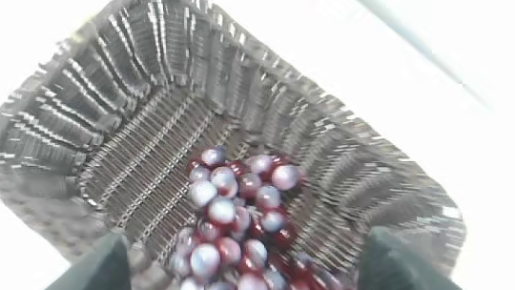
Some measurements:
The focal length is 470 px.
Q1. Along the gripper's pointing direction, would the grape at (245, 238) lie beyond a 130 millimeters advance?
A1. yes

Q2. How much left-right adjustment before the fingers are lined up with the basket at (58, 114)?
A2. My estimate is 140 millimeters to the left.

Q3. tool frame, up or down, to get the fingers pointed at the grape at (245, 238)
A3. Move down.

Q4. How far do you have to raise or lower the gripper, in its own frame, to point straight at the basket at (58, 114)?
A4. It's 35 millimeters down.

